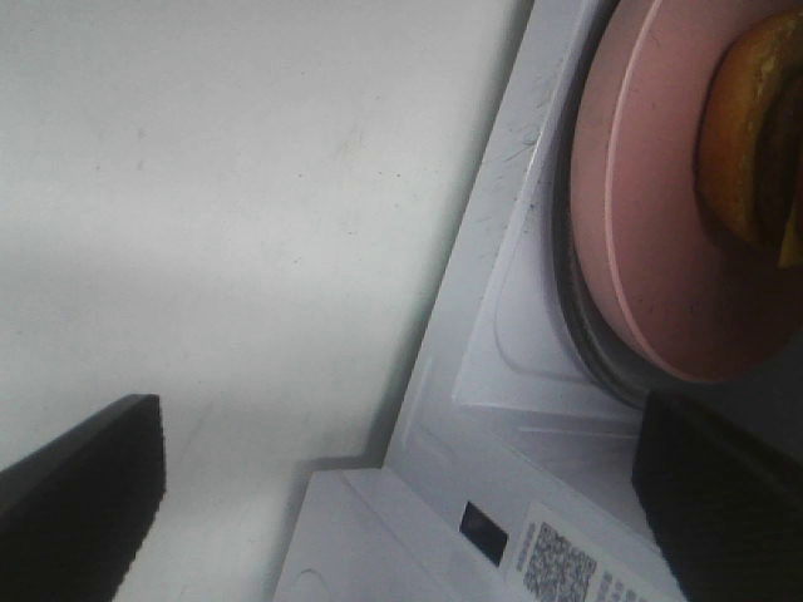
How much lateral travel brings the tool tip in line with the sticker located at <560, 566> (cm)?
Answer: Right 4 cm
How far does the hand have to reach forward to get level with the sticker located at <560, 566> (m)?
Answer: 0.02 m
